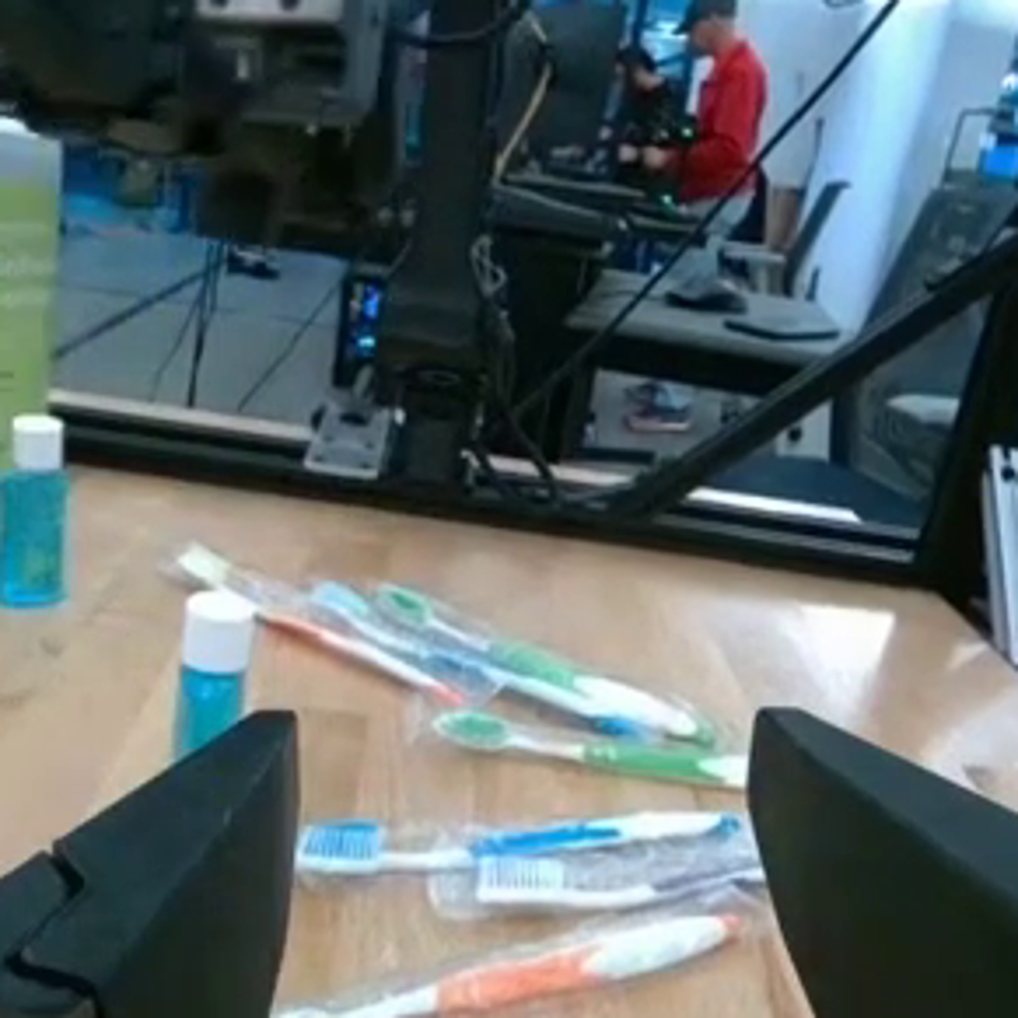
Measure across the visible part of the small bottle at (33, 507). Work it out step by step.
Actual size: about 9.4 cm
Edge pixels: (33, 414), (33, 606)
Size in pixels = 606 - 414 = 192 px
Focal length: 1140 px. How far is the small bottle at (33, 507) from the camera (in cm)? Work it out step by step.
Distance = focal length * actual size / size in pixels = 1140 * 9.4 / 192 = 55.8 cm
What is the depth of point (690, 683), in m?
0.57
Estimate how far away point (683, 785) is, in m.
0.48
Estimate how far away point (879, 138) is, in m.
4.67
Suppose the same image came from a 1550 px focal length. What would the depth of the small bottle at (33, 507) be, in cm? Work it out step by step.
Distance = focal length * actual size / size in pixels = 1550 * 9.4 / 192 = 75.9 cm
